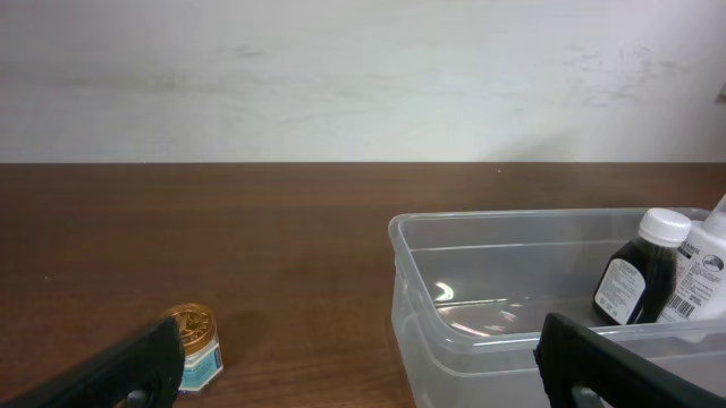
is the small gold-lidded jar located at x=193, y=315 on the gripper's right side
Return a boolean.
False
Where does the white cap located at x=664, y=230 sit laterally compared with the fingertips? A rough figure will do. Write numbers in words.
Right by twenty-four centimetres.
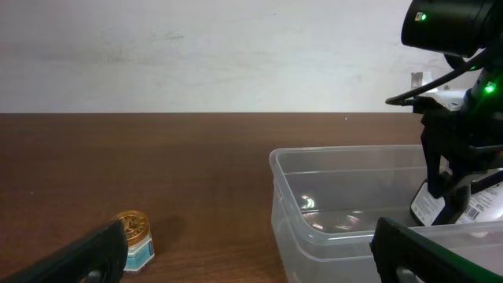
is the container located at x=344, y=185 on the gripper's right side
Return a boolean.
True
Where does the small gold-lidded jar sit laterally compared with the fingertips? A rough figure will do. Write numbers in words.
Left by twelve centimetres.
